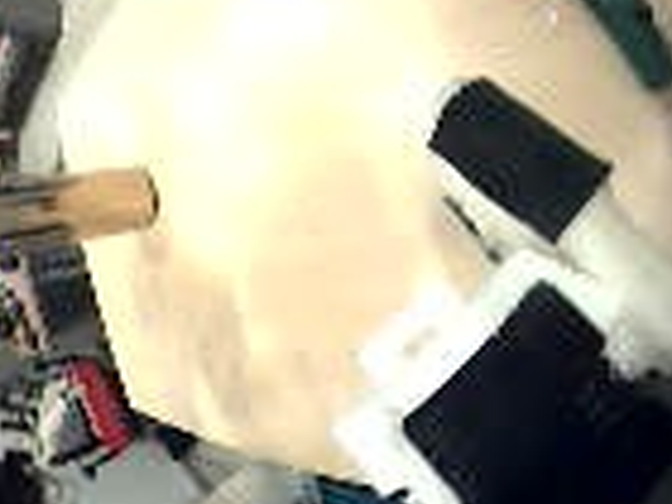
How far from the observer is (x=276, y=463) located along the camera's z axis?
51.9 centimetres

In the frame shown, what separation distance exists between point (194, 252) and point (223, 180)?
4.84 inches

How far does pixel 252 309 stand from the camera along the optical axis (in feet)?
1.47

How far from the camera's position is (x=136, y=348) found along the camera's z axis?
0.66 metres

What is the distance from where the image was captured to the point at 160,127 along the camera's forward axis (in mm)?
463

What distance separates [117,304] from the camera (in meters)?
0.66

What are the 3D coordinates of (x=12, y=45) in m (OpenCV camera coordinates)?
(-2.322, -1.476, 1.689)

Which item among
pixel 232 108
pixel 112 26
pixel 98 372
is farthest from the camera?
pixel 98 372

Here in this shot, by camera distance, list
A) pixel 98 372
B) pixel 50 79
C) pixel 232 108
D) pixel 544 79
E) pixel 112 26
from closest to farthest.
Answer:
pixel 544 79
pixel 232 108
pixel 112 26
pixel 98 372
pixel 50 79

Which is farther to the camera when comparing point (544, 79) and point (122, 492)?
point (122, 492)

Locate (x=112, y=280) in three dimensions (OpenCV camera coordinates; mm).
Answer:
(-443, 73, 652)

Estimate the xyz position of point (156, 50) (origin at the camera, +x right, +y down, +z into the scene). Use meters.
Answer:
(-0.252, -0.291, 0.431)

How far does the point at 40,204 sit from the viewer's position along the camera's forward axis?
351 millimetres

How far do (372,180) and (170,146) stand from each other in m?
0.30

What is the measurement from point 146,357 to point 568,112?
73.4cm

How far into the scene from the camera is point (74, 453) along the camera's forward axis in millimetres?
1454

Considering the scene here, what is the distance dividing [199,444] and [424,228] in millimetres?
2212

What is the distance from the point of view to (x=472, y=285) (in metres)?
0.31

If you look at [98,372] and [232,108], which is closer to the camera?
[232,108]

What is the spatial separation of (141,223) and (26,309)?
1.20 metres

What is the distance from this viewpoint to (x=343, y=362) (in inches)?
15.52

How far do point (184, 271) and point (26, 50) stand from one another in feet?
9.52

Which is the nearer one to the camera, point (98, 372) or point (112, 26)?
point (112, 26)
